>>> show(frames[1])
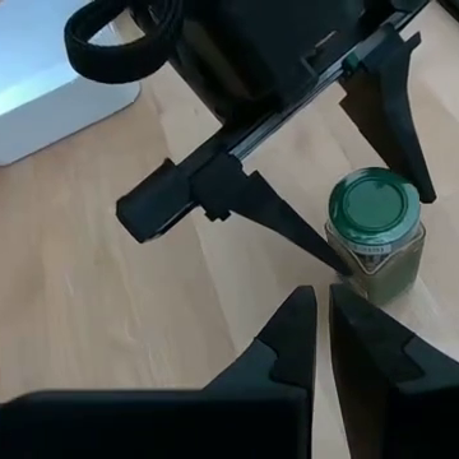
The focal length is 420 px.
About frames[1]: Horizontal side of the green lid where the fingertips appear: left
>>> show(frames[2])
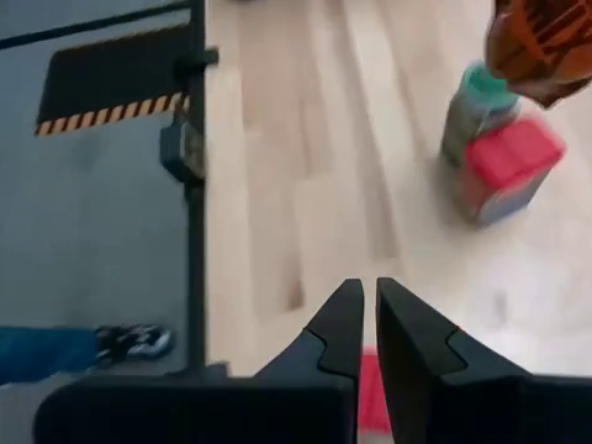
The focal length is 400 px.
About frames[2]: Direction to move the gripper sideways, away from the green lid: left.
